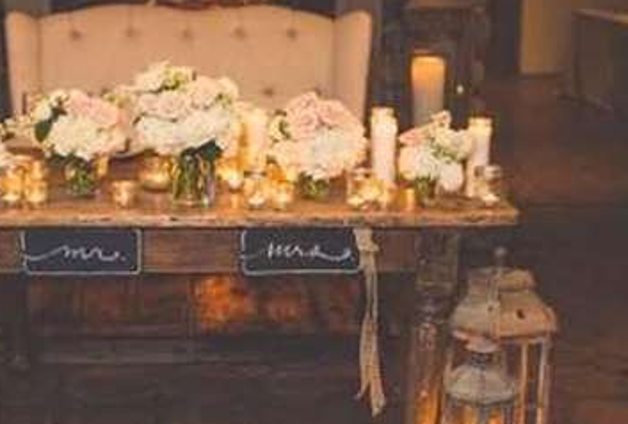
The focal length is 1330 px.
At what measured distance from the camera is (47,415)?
4410mm

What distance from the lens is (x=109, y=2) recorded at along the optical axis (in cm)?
780

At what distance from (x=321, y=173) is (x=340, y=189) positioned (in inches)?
10.6

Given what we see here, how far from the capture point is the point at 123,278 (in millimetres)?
5750

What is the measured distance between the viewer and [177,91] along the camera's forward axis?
364 cm

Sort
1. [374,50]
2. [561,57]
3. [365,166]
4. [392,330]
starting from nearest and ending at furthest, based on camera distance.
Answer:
[365,166] < [392,330] < [374,50] < [561,57]

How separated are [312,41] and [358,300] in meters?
1.24

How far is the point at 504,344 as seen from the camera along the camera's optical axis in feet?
12.3

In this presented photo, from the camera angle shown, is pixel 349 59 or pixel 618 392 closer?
pixel 618 392

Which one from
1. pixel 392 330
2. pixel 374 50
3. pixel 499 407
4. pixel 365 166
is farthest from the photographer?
pixel 374 50

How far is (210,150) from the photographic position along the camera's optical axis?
3.64 m

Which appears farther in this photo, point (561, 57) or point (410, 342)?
point (561, 57)

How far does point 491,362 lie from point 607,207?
14.4ft

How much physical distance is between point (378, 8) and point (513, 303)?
4164mm

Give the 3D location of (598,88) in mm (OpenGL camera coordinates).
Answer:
(2455, 1074, -11787)

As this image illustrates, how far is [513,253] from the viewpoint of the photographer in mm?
6678

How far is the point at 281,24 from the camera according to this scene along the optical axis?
6.01 metres

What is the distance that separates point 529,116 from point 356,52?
5466 millimetres

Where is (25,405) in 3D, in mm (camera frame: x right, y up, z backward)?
(-981, -659, -4504)

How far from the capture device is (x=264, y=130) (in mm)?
4009

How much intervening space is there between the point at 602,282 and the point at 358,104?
1.39 m

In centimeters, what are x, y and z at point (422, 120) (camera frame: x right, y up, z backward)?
(46, 39, -569)

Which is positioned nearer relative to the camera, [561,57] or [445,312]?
[445,312]
